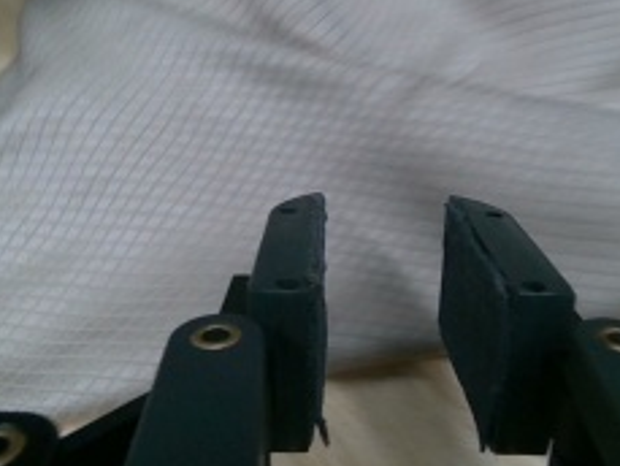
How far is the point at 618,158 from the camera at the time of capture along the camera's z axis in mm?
120

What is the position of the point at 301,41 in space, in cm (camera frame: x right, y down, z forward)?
(-0.2, -4.9, 15.0)

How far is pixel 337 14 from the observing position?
15.7 centimetres

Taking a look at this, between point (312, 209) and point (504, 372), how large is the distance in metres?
0.040

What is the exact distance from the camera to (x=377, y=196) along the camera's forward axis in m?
0.114

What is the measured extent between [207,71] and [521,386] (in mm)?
98

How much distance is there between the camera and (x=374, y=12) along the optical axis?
15.7 centimetres

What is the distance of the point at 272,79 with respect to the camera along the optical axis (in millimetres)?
130

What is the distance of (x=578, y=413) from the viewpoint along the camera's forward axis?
68mm

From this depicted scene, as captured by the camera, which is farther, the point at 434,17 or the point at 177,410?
the point at 434,17

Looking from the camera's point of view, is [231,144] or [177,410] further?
[231,144]

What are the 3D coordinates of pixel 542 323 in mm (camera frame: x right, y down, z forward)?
(28, 11, 70)

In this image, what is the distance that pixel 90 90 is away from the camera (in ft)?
0.449

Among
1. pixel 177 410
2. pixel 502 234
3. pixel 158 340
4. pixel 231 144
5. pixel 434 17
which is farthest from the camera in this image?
pixel 434 17

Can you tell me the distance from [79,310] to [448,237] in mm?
66

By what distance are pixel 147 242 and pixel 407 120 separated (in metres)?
0.055

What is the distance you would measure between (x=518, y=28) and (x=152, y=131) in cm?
9.7

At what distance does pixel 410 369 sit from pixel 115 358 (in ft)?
0.174

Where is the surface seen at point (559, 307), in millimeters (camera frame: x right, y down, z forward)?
(30, 9, 69)

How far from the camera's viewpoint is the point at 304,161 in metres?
0.120

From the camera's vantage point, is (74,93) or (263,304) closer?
(263,304)

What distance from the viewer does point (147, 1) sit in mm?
159

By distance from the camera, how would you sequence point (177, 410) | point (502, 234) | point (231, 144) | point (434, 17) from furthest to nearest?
point (434, 17), point (231, 144), point (502, 234), point (177, 410)
